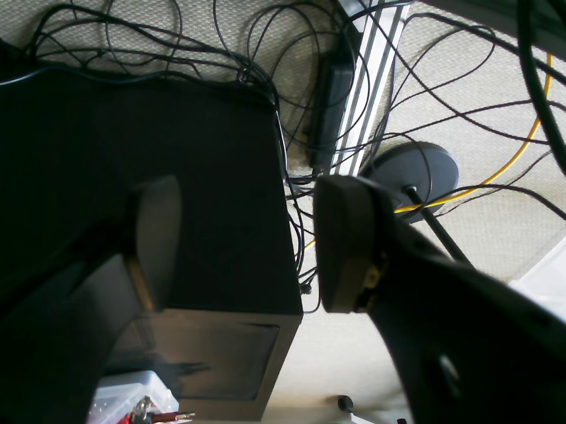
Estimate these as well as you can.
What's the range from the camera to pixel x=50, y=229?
~0.254 m

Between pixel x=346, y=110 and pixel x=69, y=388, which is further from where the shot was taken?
Pixel x=346, y=110

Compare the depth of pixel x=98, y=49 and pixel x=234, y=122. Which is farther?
Pixel x=98, y=49

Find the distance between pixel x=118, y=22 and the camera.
~0.513 m

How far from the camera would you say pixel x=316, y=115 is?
~0.612 m

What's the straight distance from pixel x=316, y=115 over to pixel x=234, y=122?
~0.214 m

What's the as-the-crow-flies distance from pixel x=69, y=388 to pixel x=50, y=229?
~0.241 m

